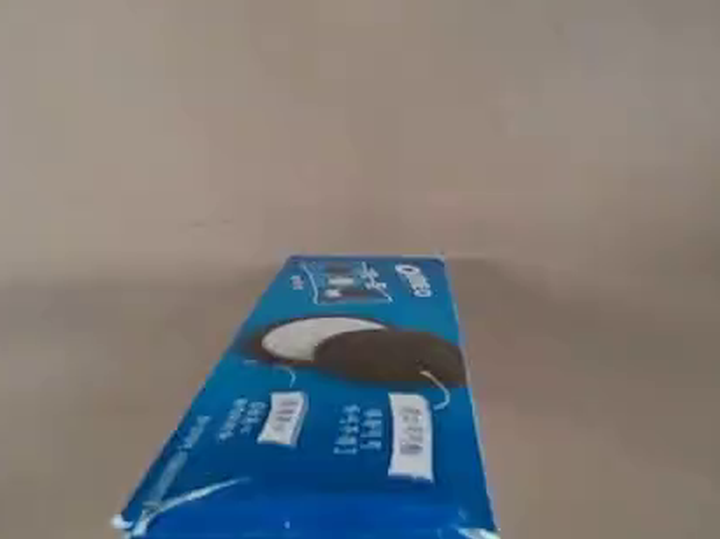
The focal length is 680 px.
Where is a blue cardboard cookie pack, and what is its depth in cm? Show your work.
Location: (309, 524)
Opposite edges: (136, 490), (485, 490)
Size in the image = 485 - 136 = 349 px
True size: about 5.5 cm
Depth = focal length * true size / size in the image = 680 * 5.5 / 349 = 10.7 cm
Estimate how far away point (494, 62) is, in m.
0.28
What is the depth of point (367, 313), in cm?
20.0
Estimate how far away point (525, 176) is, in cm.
29.2
